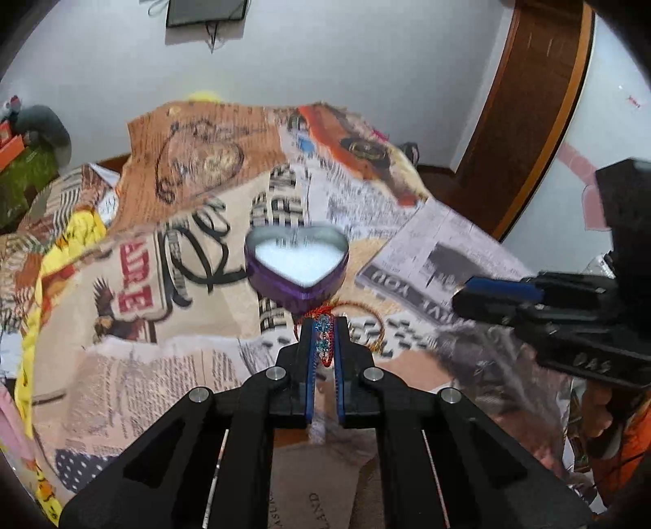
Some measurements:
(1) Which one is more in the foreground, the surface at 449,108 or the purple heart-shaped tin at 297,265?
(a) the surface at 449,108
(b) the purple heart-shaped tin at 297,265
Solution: (b)
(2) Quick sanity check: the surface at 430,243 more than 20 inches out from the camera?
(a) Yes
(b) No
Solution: (b)
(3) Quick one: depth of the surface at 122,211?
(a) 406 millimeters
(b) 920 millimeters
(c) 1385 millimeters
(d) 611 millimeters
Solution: (a)
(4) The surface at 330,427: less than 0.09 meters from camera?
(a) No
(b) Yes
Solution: (a)
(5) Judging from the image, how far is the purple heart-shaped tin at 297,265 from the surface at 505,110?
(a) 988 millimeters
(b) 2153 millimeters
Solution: (b)
